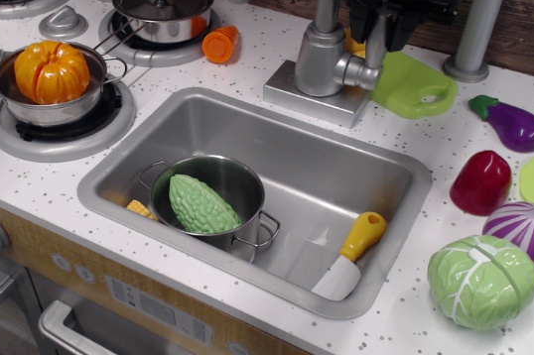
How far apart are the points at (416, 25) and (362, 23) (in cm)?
4.3
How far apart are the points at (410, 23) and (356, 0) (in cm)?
4.5
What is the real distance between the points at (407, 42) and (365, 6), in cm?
4.8
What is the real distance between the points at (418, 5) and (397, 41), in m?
0.037
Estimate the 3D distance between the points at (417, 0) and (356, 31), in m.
0.056
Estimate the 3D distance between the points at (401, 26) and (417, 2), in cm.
2.2
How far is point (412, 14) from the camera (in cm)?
46.1
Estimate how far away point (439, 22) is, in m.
0.468
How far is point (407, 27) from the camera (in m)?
0.473
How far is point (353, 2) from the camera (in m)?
0.472
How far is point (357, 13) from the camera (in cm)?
48.1
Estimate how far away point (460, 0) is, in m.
0.444
